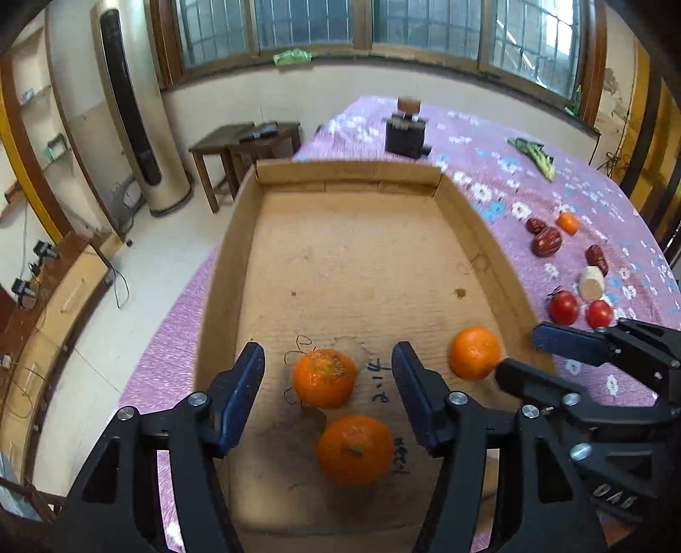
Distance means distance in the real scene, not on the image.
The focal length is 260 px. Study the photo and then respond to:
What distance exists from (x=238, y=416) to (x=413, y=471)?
10.4cm

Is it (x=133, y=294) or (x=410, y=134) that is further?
(x=133, y=294)

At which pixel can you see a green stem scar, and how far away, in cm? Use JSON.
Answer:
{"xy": [354, 450], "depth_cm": 9.5}

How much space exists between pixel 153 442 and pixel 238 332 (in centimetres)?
10.9

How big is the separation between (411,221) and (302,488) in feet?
0.77

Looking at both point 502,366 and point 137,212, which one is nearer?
point 502,366

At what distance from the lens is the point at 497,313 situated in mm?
174

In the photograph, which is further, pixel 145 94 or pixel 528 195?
pixel 145 94

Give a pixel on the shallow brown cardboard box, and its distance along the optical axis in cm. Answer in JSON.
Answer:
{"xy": [481, 238], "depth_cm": 19.8}

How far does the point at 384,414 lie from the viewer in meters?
0.13

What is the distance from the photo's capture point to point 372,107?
0.52 m

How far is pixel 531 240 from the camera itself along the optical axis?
23.3 centimetres

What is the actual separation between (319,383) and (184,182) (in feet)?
6.45

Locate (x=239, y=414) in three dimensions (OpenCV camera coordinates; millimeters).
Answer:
(-30, 46, 78)

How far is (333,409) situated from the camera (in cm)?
13.5

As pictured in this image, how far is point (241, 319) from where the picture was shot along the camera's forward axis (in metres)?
0.17

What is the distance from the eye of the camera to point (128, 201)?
4.954 ft

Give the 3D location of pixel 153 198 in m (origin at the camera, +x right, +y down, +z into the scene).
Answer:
(-1.213, -0.565, 1.483)

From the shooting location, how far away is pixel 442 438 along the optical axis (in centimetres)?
6.1
